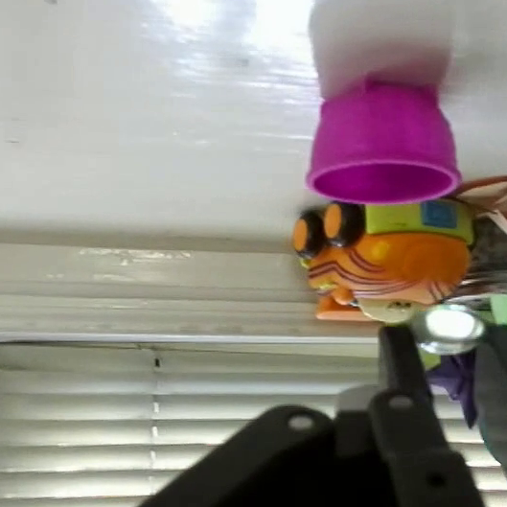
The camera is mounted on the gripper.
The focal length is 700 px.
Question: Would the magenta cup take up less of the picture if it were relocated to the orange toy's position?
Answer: yes

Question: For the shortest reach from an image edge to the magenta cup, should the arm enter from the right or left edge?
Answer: right

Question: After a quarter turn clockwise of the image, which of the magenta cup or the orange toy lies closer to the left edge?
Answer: the orange toy

